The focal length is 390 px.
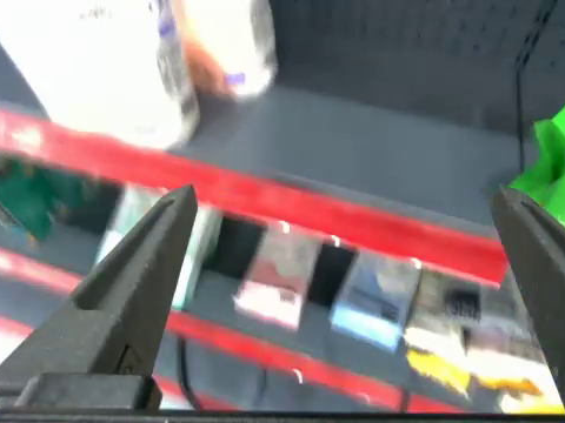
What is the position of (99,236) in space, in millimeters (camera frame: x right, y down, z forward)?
(-392, 55, 856)

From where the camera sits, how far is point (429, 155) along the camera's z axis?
1.136 feet

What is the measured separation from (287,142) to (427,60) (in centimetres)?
23.9

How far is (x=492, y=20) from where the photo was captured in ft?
1.468

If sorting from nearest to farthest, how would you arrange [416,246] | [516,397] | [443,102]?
1. [416,246]
2. [443,102]
3. [516,397]

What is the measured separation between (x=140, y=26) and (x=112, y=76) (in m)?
0.051

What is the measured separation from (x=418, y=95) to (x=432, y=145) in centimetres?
8.6

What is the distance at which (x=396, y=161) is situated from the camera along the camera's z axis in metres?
0.342

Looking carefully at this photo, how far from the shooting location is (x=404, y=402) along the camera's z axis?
1.967 ft

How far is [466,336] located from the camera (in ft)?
1.998

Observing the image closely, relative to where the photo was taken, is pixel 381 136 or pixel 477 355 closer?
pixel 381 136

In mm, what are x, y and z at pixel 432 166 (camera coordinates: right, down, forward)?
(135, -41, 338)

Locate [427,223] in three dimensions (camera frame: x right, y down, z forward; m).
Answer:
(0.116, 0.010, 0.298)

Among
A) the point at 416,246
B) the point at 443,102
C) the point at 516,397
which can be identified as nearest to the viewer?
the point at 416,246

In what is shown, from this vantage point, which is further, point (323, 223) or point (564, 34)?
point (564, 34)

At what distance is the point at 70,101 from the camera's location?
0.360 m

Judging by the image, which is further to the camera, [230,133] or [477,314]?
[477,314]

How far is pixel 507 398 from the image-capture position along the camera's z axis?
56.3 cm

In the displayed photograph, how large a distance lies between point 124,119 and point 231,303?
0.453 metres

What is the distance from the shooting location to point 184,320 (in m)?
0.707

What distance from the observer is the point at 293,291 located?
676 mm

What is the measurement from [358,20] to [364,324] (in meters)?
0.466

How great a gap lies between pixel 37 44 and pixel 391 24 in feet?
1.298
